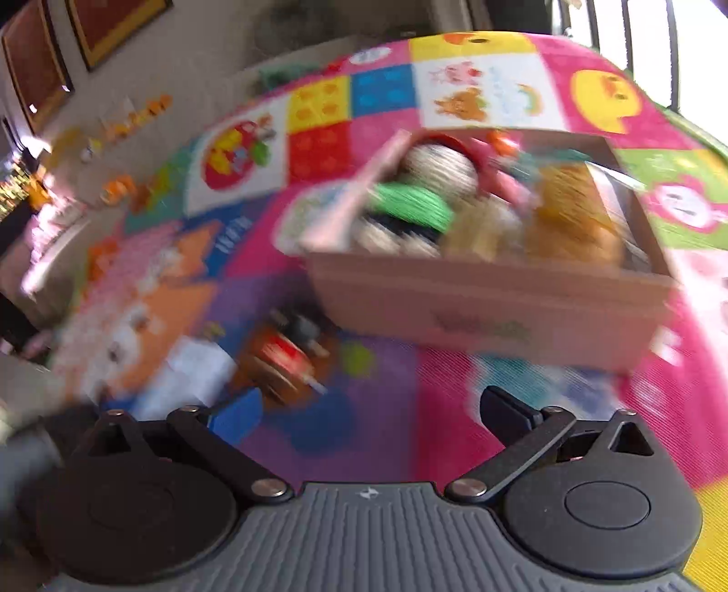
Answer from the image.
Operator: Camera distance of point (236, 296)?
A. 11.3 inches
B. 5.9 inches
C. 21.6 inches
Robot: A. 11.3 inches
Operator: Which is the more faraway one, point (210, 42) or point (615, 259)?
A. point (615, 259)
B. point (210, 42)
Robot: B. point (210, 42)
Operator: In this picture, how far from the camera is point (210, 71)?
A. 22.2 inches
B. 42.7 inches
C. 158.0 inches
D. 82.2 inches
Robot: B. 42.7 inches
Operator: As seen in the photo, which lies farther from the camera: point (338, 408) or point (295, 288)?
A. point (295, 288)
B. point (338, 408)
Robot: A. point (295, 288)
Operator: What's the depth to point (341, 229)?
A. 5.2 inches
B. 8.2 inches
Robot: B. 8.2 inches
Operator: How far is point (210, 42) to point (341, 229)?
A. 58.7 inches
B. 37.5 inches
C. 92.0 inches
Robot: A. 58.7 inches
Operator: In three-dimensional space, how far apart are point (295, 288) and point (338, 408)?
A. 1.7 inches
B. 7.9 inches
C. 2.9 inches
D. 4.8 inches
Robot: D. 4.8 inches
